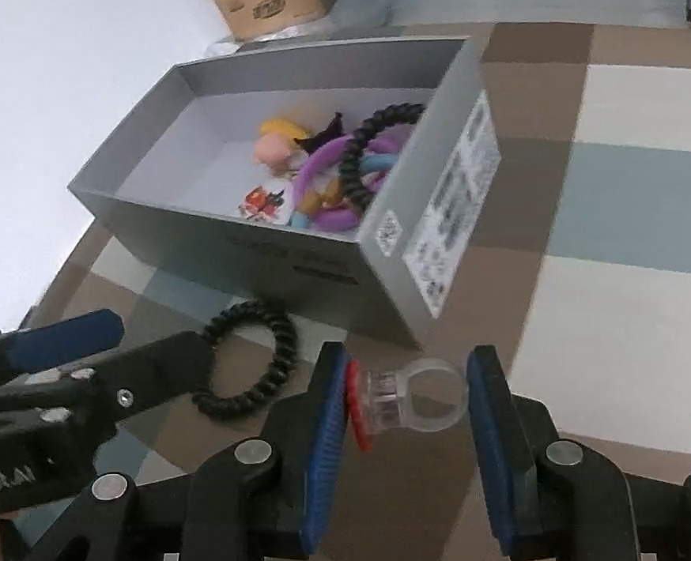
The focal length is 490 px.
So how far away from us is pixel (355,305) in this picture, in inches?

Roughly 6.1 in from the viewpoint.

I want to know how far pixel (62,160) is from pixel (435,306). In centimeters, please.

Estimated: 102.4 cm.

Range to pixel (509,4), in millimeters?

About 1014 mm from the camera.

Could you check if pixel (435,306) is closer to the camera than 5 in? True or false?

False

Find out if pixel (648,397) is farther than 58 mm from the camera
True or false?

True

